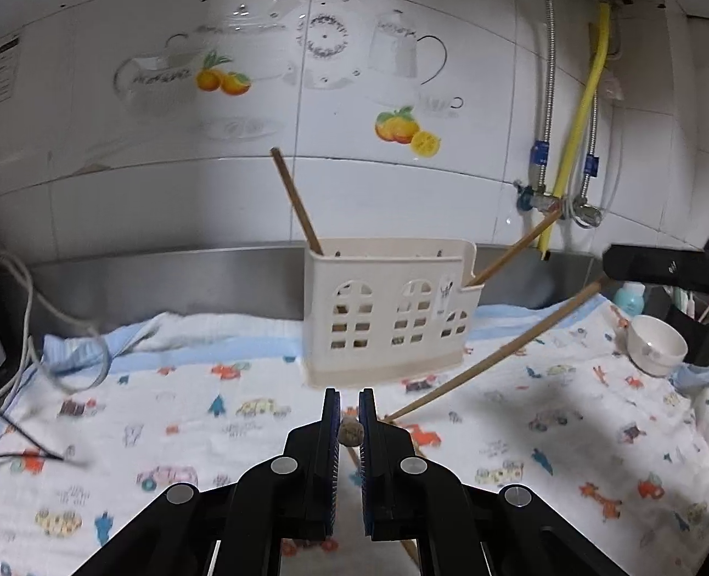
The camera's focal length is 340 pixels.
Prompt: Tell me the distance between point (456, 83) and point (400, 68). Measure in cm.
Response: 9

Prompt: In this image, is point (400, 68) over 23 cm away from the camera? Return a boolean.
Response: true

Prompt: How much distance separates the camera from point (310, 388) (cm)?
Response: 33

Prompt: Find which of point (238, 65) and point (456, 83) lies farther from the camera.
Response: point (456, 83)

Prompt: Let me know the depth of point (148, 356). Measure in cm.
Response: 34

